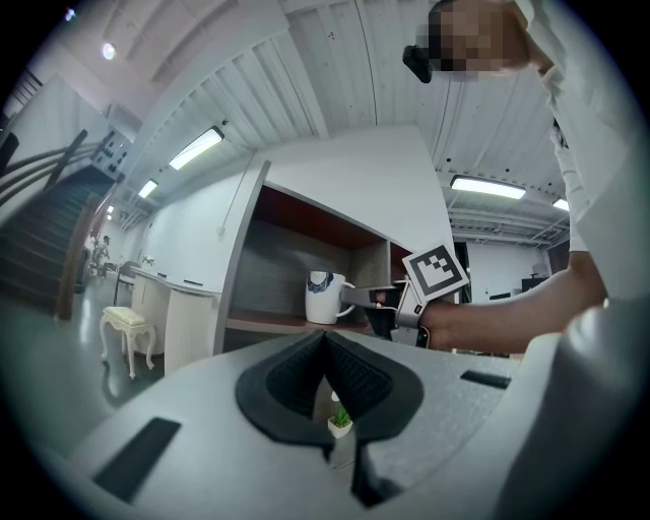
how far between the surface at x=274, y=214 and the cup seen at x=322, y=297
(in m) Answer: 0.202
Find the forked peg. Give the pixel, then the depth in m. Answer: Forked peg not visible
